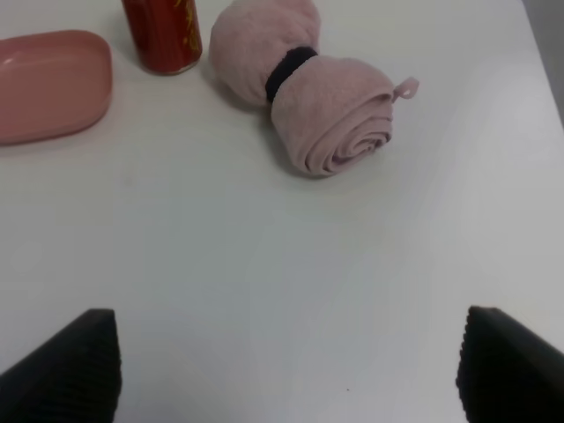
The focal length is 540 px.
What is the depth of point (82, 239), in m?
0.40
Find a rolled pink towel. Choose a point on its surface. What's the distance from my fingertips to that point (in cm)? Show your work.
Where the fingertips would meet: pixel (295, 345), depth ≈ 12.0 cm
Rolled pink towel: pixel (307, 97), depth ≈ 39.8 cm
Forward = object depth - fingertip depth = 39.8 - 12.0 = 27.8 cm
Right of the fingertips ≈ 1.5 cm
Down from the fingertips ≈ -11.5 cm
Straight-line distance = √(forward² + right² + down²) = √(27.8² + 1.5² + (-11.5)²) = 30.1 cm
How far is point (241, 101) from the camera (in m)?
0.49
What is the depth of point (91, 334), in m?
0.10
